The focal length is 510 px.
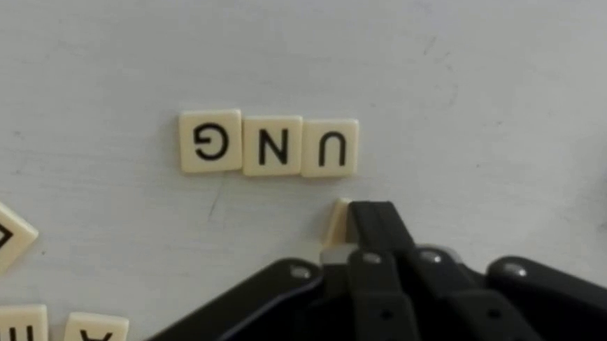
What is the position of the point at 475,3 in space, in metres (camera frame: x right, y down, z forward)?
(0.056, -0.055, 0.171)

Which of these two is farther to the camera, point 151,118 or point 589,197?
point 589,197

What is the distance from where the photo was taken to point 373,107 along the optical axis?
0.17 metres

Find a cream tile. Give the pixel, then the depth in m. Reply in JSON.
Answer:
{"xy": [337, 226], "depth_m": 0.177}

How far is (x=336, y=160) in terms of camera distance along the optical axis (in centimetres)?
16.7

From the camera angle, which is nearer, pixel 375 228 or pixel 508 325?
pixel 508 325

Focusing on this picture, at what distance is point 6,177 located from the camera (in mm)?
147

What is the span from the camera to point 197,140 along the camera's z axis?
155 mm

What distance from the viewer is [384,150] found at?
0.575 feet

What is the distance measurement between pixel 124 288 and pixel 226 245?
0.04m

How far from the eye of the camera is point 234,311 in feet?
0.34

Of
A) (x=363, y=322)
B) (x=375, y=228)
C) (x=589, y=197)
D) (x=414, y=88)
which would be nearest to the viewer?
(x=363, y=322)

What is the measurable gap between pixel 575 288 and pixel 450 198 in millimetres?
72

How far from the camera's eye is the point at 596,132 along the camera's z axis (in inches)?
7.66

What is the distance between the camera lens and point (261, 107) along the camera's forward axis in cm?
16.1

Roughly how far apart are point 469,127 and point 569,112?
4.0 centimetres

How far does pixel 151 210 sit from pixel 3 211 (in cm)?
4.2

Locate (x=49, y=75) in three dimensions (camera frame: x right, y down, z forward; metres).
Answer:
(-0.072, -0.027, 0.144)
